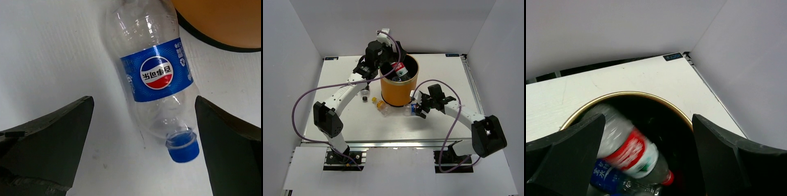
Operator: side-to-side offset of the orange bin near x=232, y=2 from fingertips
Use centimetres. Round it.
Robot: right: 6 centimetres
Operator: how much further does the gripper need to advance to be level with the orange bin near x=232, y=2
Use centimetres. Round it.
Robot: 4 centimetres
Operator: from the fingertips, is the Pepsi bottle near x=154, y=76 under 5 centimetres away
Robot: yes
